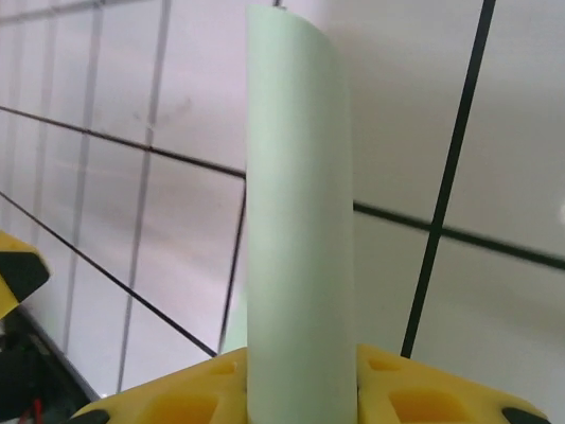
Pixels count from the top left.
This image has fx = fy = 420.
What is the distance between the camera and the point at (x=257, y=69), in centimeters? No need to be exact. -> 6 centimeters
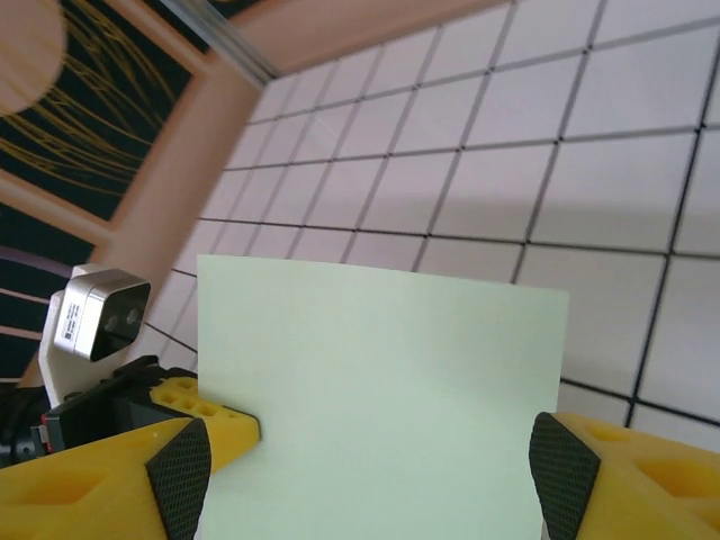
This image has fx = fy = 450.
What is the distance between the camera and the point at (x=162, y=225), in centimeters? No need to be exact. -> 79 centimeters
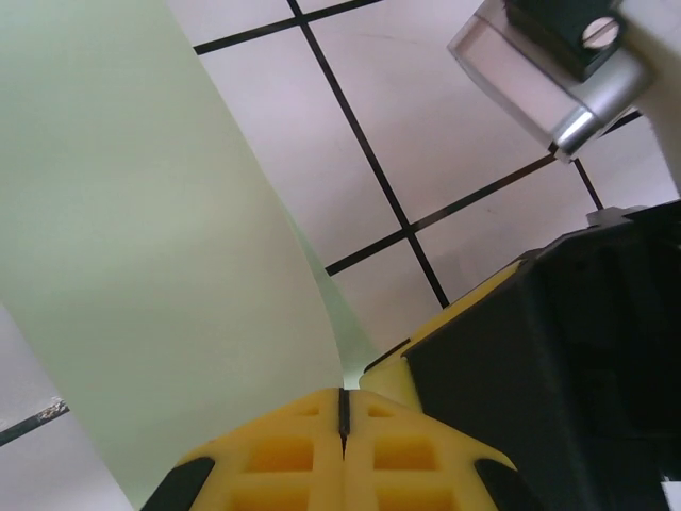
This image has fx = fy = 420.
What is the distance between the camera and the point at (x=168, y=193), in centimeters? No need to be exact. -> 15 centimeters
